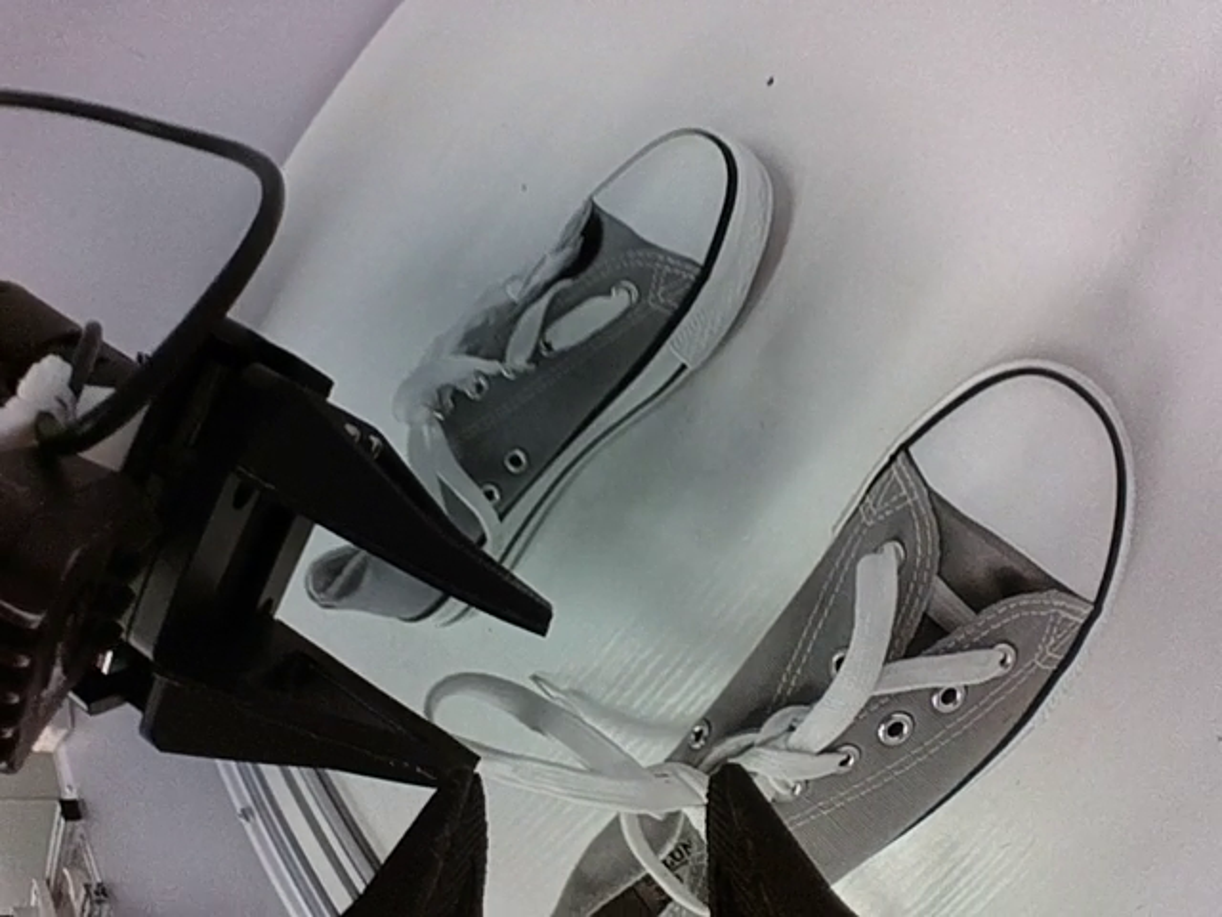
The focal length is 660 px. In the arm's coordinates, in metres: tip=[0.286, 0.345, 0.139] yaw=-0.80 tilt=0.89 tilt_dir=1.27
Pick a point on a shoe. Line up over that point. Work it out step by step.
Shoe: at (587, 339)
Where the gripper would land: (763, 728)
Error right in the picture ≈ -0.059 m
Error up in the picture ≈ 0.131 m
Picture right, in the arm's axes = (cos(yaw), sin(yaw)) = (cos(-0.80), sin(-0.80)) = (0.697, -0.717)
Picture up, in the arm's axes = (-sin(yaw), cos(yaw)) = (0.717, 0.697)
Move = error right × picture right + error up × picture up = -0.059 × (0.697, -0.717) + 0.131 × (0.717, 0.697) = (0.053, 0.134) m
New position = tip + move = (0.286, 0.345) + (0.053, 0.134) = (0.339, 0.479) m
Length of the move = √(0.053² + 0.134²) = 0.144 m
Lined up already (within 0.02 m)? 0.144 ≥ 0.02, so no
